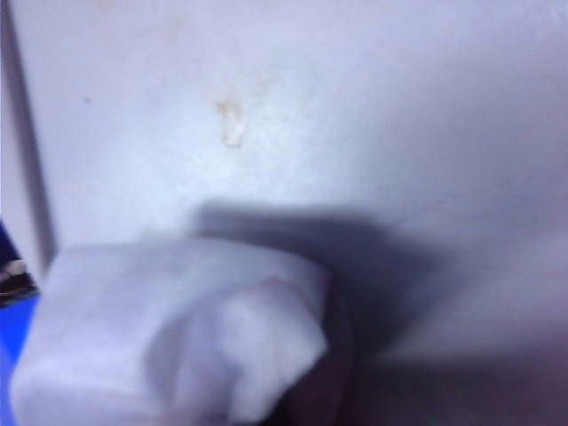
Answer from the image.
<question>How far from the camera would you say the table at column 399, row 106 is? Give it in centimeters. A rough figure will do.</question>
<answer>around 7 centimeters</answer>
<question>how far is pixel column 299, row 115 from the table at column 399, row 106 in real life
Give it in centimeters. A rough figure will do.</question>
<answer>around 2 centimeters</answer>
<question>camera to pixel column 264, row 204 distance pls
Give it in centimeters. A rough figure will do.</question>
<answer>around 9 centimeters</answer>
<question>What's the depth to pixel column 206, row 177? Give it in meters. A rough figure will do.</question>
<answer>around 0.10 meters</answer>
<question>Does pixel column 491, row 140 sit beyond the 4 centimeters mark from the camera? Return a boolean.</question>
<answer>true</answer>
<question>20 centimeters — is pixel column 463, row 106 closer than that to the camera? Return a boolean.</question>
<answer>true</answer>
